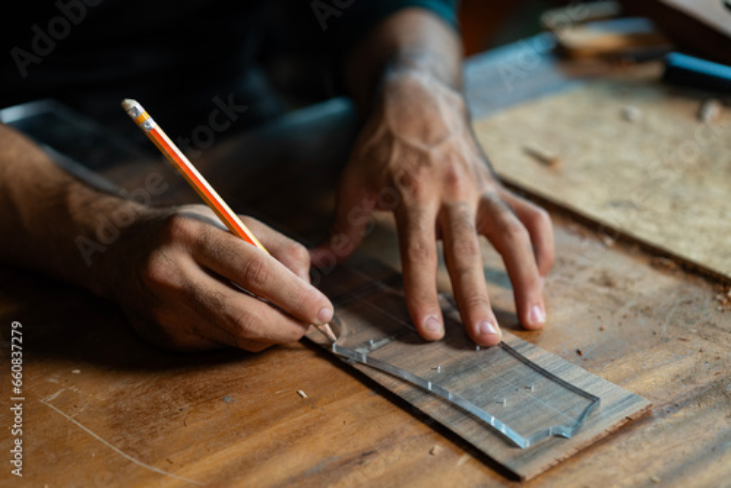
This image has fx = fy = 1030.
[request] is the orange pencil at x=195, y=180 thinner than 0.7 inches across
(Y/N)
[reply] Y
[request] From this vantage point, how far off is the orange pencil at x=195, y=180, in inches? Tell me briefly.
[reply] About 21.3 inches from the camera.
